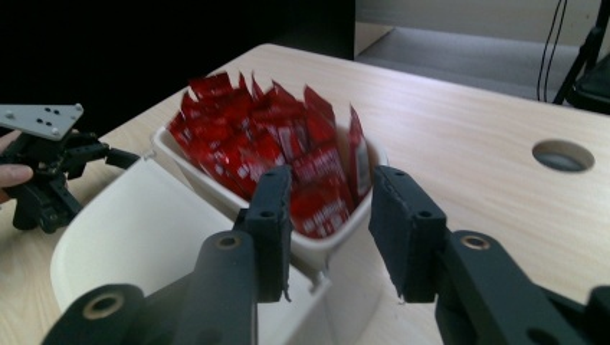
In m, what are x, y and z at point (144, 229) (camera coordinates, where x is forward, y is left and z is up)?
(0.182, 0.093, -0.033)

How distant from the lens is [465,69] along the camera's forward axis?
169.9 cm

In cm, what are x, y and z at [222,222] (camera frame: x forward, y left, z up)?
(16.8, 4.4, -2.7)

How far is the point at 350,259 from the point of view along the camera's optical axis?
144 millimetres

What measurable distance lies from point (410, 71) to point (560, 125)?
1.577m

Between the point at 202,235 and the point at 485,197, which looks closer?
the point at 202,235

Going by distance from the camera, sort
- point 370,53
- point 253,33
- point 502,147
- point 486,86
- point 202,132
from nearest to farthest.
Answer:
point 202,132 → point 502,147 → point 253,33 → point 486,86 → point 370,53

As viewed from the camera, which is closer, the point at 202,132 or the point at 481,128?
the point at 202,132

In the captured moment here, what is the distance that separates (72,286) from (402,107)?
0.391 m

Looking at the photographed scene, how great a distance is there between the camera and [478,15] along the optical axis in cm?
136.2

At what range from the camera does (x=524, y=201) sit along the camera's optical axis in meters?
0.283

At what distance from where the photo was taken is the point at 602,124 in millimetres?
333

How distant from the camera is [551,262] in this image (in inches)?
9.45

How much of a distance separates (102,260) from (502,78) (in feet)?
6.131

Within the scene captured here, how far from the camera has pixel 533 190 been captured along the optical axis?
290 mm

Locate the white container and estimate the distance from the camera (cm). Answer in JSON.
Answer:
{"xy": [130, 237], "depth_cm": 18.1}

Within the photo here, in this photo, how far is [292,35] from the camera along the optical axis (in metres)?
1.451

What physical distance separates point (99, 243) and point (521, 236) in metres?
0.312
